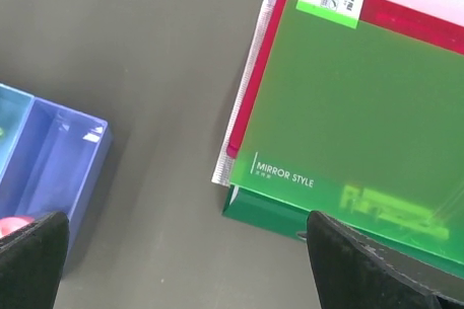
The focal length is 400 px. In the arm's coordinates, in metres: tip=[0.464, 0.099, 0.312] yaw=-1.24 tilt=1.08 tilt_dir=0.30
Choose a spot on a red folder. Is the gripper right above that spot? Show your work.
Red folder: pixel (381, 12)
Spot straight below the gripper: (175, 238)
Error right in the image ≈ 0.226 m
Error up in the image ≈ 0.250 m
Image right, in the arm's axes = (cos(yaw), sin(yaw)) = (cos(-1.24), sin(-1.24)) = (0.325, -0.946)
Image up, in the arm's axes = (-sin(yaw), cos(yaw)) = (0.946, 0.325)
Move = error right · image right + error up · image up = 0.226 · (0.325, -0.946) + 0.250 · (0.946, 0.325) = (0.310, -0.133) m
Target = tip + move = (0.464, 0.099) + (0.310, -0.133) = (0.774, -0.034) m
Distance to move = √(0.310² + (-0.133)²) = 0.337 m
Lined up (within 0.02 m)? 0.337 ≥ 0.02, so no
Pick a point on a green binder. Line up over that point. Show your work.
Green binder: pixel (385, 131)
Spot straight below the gripper: (175, 238)
Error right in the image ≈ 0.204 m
Error up in the image ≈ 0.103 m
Image right, in the arm's axes = (cos(yaw), sin(yaw)) = (cos(-1.24), sin(-1.24)) = (0.325, -0.946)
Image up, in the arm's axes = (-sin(yaw), cos(yaw)) = (0.946, 0.325)
Move = error right · image right + error up · image up = 0.204 · (0.325, -0.946) + 0.103 · (0.946, 0.325) = (0.164, -0.160) m
Target = tip + move = (0.464, 0.099) + (0.164, -0.160) = (0.628, -0.061) m
Distance to move = √(0.164² + (-0.160)²) = 0.229 m
Lined up before the move (within 0.02 m)? 0.229 ≥ 0.02, so no
